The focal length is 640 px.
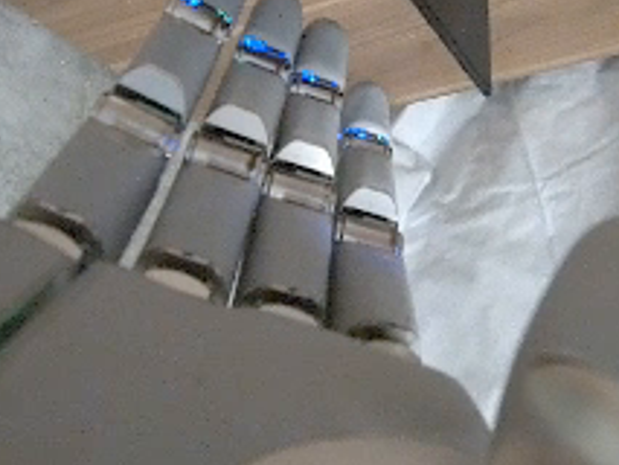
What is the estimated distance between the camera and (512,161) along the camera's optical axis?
0.57 m

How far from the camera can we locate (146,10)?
1.617 ft

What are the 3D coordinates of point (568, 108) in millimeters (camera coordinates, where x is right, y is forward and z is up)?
(235, 551, 103)

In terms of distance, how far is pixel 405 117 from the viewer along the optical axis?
0.64m

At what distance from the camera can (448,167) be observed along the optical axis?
1.999ft

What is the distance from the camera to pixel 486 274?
1.822ft

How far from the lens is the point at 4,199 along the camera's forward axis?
0.49 m

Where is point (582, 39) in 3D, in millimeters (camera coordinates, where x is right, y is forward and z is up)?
(228, 499, 148)

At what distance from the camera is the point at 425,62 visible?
0.55m

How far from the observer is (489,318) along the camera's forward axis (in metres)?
0.55

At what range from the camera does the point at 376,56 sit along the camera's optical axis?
21.19 inches
